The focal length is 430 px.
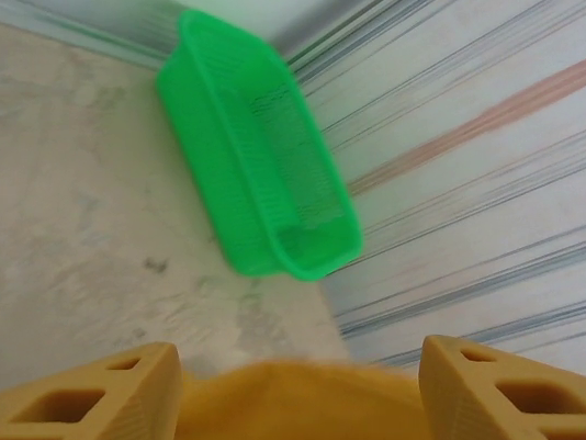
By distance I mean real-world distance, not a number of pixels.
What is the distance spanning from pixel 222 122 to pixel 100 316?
0.238m

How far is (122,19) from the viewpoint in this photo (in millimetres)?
592

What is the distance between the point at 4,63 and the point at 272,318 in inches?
16.24

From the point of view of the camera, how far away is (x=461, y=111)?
65.8 centimetres

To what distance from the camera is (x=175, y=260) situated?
0.473 metres

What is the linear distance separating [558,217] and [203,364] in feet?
1.709

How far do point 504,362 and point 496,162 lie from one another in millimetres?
633

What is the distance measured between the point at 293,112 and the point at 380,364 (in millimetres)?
455

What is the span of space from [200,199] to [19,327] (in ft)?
0.872

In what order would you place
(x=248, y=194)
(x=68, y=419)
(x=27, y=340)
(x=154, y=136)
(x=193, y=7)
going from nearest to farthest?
(x=68, y=419), (x=27, y=340), (x=248, y=194), (x=154, y=136), (x=193, y=7)

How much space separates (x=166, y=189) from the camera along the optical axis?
506 millimetres

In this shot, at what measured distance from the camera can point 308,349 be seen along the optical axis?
0.612 m

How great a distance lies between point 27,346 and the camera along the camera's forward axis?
320 millimetres

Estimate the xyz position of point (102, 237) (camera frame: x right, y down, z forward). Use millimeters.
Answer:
(-182, 17, 409)

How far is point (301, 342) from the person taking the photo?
0.603 metres

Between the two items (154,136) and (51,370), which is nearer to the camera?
(51,370)

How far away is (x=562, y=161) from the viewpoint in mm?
599

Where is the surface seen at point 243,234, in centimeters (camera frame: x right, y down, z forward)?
(-5.9, 1.6, 50.5)

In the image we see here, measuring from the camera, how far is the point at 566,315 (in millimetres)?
612

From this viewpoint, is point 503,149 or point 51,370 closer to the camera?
point 51,370

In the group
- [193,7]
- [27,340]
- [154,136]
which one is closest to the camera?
[27,340]

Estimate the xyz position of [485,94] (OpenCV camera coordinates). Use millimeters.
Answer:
(293, -190, 639)

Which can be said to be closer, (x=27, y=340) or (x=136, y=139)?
(x=27, y=340)
